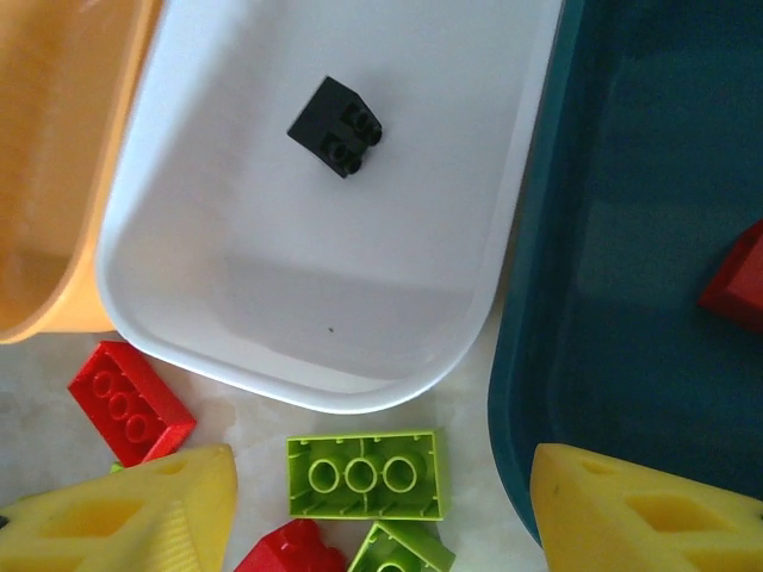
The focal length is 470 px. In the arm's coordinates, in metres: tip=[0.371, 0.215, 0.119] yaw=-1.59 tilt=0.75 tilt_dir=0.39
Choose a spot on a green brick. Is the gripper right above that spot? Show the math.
Green brick: at (364, 476)
Going straight down, the gripper lands at: (474, 431)
Offset right in the picture ≈ -0.042 m
Offset up in the picture ≈ -0.017 m
Picture right, in the arm's axes = (cos(yaw), sin(yaw)) = (cos(-1.59), sin(-1.59)) = (-0.019, -1.000)
Picture up, in the arm's axes = (-sin(yaw), cos(yaw)) = (1.000, -0.019)
Move = offset right * picture right + offset up * picture up = -0.042 * (-0.019, -1.000) + (-0.017) * (1.000, -0.019) = (-0.016, 0.042) m
Goal = tip + move = (0.371, 0.215) + (-0.016, 0.042) = (0.355, 0.257) m
Distance to move = sqrt((-0.016)^2 + 0.042^2) = 0.045 m
Lined up (within 0.02 m)? 0.045 >= 0.02, so no
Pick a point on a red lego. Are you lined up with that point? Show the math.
Red lego: at (141, 420)
Going straight down, the gripper lands at: (474, 431)
Offset right in the picture ≈ -0.156 m
Offset up in the picture ≈ 0.003 m
Picture right, in the arm's axes = (cos(yaw), sin(yaw)) = (cos(-1.59), sin(-1.59)) = (-0.019, -1.000)
Picture up, in the arm's axes = (-sin(yaw), cos(yaw)) = (1.000, -0.019)
Move = offset right * picture right + offset up * picture up = -0.156 * (-0.019, -1.000) + 0.003 * (1.000, -0.019) = (0.006, 0.156) m
Goal = tip + move = (0.371, 0.215) + (0.006, 0.156) = (0.377, 0.371) m
Distance to move = sqrt(0.006^2 + 0.156^2) = 0.156 m
Lined up (within 0.02 m)? 0.156 >= 0.02, so no
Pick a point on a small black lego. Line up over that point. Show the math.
Small black lego: at (335, 125)
Going straight down, the gripper lands at: (474, 431)
Offset right in the picture ≈ -0.046 m
Offset up in the picture ≈ 0.127 m
Picture right, in the arm's axes = (cos(yaw), sin(yaw)) = (cos(-1.59), sin(-1.59)) = (-0.019, -1.000)
Picture up, in the arm's axes = (-sin(yaw), cos(yaw)) = (1.000, -0.019)
Move = offset right * picture right + offset up * picture up = -0.046 * (-0.019, -1.000) + 0.127 * (1.000, -0.019) = (0.128, 0.044) m
Goal = tip + move = (0.371, 0.215) + (0.128, 0.044) = (0.499, 0.259) m
Distance to move = sqrt(0.128^2 + 0.044^2) = 0.135 m
Already lined up (within 0.02 m)? 0.135 >= 0.02, so no
